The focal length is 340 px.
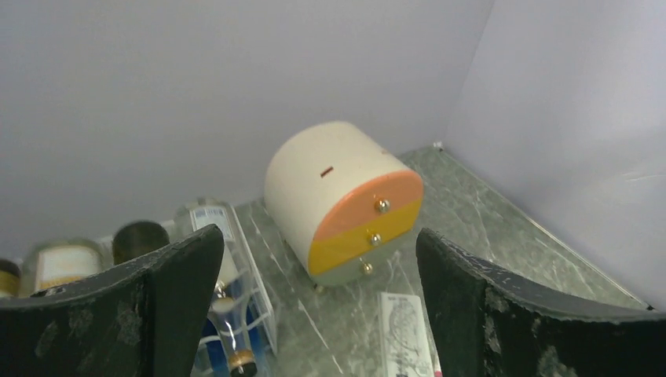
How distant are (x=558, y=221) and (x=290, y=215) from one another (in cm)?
69.1

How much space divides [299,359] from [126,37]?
542 millimetres

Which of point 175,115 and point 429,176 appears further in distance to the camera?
point 429,176

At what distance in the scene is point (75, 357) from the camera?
0.213 feet

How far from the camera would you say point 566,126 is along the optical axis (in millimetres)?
753

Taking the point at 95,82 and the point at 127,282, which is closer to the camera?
the point at 127,282

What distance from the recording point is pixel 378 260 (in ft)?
2.067

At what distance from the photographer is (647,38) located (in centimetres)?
60.2

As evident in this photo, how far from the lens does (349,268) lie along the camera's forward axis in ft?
1.924

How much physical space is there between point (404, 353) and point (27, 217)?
2.153 ft

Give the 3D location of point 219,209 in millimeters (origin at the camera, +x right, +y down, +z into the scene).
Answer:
(-165, 27, 497)

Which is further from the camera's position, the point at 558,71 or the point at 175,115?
the point at 558,71

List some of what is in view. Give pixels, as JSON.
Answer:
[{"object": "clear bottle", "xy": [228, 320]}]

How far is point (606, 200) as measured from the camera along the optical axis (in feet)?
2.390

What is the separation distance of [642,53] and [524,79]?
218 mm

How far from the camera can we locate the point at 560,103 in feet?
2.462

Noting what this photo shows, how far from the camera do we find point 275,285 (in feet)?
2.055

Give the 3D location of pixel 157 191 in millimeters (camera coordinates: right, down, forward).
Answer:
(-334, 1, 644)
